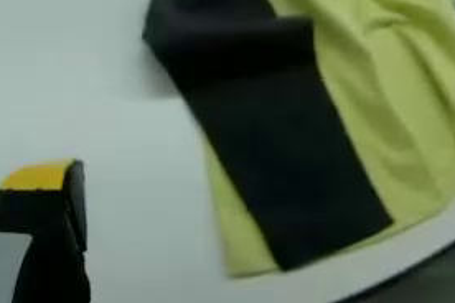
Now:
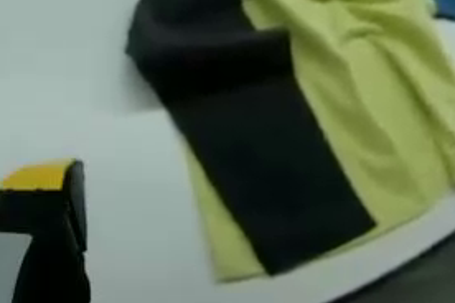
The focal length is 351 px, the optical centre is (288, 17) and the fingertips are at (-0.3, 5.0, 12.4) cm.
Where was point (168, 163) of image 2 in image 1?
[182, 154]
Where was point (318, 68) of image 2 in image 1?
[340, 57]
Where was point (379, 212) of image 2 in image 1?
[397, 209]
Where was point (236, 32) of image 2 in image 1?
[257, 19]
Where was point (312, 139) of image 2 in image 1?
[332, 131]
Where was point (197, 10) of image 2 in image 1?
out of view
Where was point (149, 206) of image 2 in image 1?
[160, 198]
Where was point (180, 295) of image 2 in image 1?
[188, 291]
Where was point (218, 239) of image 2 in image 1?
[231, 233]
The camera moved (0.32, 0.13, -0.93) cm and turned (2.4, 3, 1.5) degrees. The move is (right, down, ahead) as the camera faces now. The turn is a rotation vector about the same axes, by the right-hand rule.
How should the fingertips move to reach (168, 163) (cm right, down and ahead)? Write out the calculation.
In image 1: (182, 154)
Lens distortion: too large to triangulate
Estimated depth: about 20.7 cm
Right of the camera: about -7.9 cm
Down from the camera: about 9.7 cm
Offset = (right, down, depth) - fingertips = (-7.9, 9.7, 20.7) - (-0.3, 5.0, 12.4) = (-7.6, 4.7, 8.3) cm
Is that point where the fingertips would close? no
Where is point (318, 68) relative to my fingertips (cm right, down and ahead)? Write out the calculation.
In image 1: (340, 57)
Lens distortion: small
Without the rotation = (340, 57) rotated by (-2.4, -3, -1.5) degrees = (323, 71)
Disparity in x = 323 - 318 = 5 px, too small to triangulate
Estimated depth: about 29.1 cm
Right of the camera = (x - centre x) * depth / focal length = (318 - 288) * 29.1 / 351 = 2.5 cm
Down from the camera = (y - centre y) * depth / focal length = (68 - 17) * 29.1 / 351 = 4.2 cm
Offset = (right, down, depth) - fingertips = (2.5, 4.2, 29.1) - (-0.3, 5.0, 12.4) = (2.8, -0.8, 16.7) cm
Is that point where the fingertips would close? no
